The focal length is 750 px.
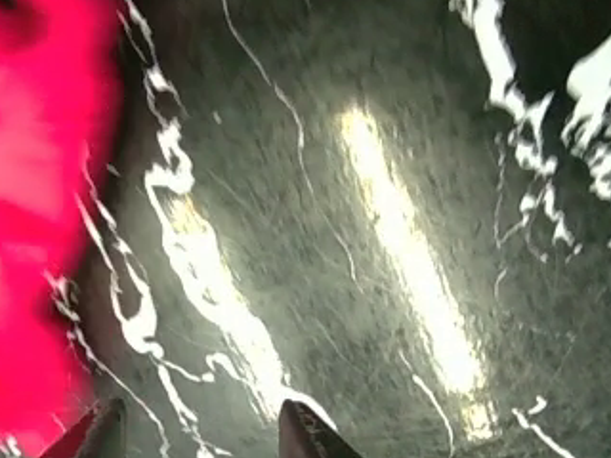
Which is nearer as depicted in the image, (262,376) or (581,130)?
(581,130)

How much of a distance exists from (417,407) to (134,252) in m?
0.115

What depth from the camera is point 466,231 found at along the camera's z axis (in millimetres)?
221

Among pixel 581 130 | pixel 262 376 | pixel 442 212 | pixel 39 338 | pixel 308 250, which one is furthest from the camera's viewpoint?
pixel 39 338

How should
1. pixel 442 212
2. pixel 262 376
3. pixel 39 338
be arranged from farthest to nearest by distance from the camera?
pixel 39 338 → pixel 262 376 → pixel 442 212

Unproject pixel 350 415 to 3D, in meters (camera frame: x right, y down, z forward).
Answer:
(0.016, 0.065, 0.260)

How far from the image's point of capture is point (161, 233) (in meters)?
0.266

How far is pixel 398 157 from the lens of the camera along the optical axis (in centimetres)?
22.1

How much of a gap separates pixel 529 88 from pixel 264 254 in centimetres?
9.6

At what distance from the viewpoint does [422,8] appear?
206mm

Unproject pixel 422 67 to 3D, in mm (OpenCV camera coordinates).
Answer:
(30, -42, 211)

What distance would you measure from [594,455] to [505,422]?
0.087 ft

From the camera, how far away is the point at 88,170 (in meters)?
0.270

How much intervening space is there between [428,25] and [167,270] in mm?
124

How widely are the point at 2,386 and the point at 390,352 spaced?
0.173 metres

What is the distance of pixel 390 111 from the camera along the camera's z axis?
0.218 m

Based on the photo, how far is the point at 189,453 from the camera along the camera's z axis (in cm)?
30.0

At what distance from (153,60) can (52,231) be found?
71mm

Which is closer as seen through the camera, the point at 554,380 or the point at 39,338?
the point at 554,380

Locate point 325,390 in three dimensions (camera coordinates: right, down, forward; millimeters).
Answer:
(7, 57, 260)

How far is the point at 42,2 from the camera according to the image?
230 millimetres

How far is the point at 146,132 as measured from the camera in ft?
0.833
